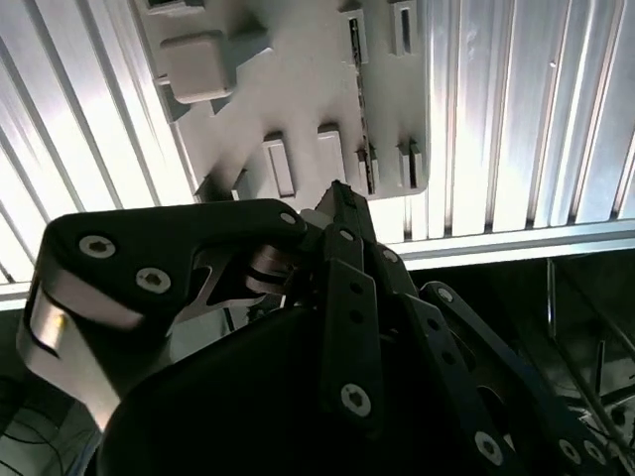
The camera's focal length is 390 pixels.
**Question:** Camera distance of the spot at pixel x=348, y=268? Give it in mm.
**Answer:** 104 mm

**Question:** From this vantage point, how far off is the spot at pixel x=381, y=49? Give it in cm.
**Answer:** 30.0 cm

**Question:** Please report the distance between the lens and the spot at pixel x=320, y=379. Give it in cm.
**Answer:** 6.8 cm

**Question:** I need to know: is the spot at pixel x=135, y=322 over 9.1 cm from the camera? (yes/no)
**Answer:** no

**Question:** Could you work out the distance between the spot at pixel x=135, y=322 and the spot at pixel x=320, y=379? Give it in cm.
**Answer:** 3.5 cm

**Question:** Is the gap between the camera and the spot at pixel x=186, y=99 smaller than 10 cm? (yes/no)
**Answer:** no

